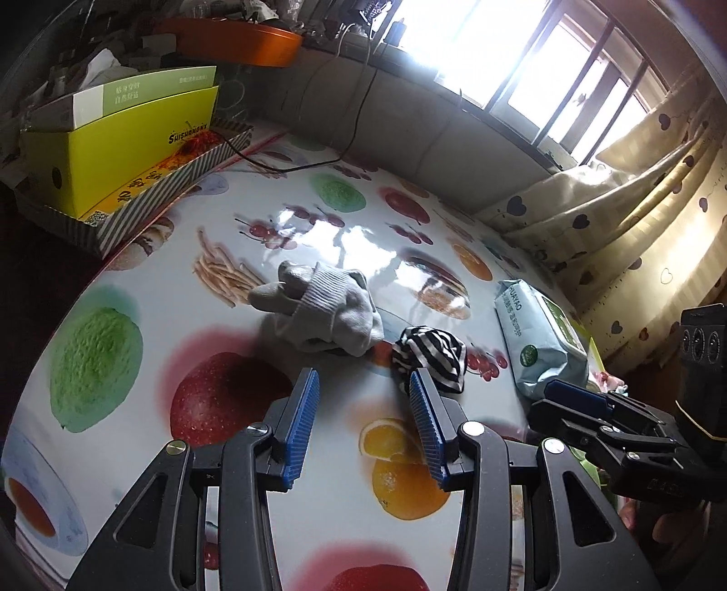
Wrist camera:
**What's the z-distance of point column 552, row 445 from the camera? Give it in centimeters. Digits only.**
6.2

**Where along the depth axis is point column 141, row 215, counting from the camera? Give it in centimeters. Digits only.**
19.1

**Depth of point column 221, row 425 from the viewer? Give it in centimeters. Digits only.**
13.7

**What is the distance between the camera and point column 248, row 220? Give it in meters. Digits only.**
0.253

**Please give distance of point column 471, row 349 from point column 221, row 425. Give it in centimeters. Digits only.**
23.7

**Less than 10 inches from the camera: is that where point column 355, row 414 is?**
yes

